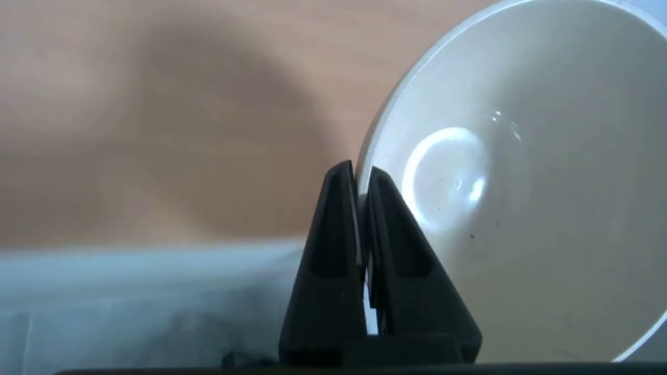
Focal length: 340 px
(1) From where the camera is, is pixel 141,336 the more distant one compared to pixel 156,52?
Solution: Yes
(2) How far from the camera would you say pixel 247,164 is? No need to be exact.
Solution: 22cm
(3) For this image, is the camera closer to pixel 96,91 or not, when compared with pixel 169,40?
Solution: Yes
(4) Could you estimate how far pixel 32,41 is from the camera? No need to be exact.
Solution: 17cm
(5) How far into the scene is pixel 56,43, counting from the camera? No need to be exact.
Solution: 18cm
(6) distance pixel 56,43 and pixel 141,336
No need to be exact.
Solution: 79cm
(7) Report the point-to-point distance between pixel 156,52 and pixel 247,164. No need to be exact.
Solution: 9cm
